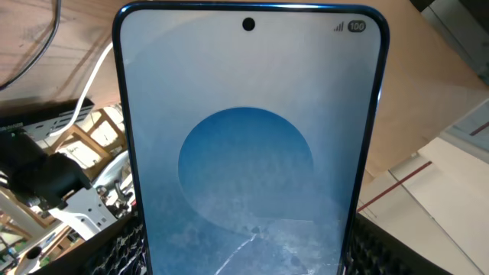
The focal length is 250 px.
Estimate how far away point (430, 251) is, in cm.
211.4
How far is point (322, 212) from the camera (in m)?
0.08
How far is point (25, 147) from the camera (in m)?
0.40
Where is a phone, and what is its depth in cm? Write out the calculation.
Position in the image: (250, 76)
Opposite edges: (127, 138), (369, 138)
Size in the image = 369 - 127 = 242 px
Actual size: about 7.6 cm
Distance from the camera = focal length * actual size / size in the image = 250 * 7.6 / 242 = 7.9 cm
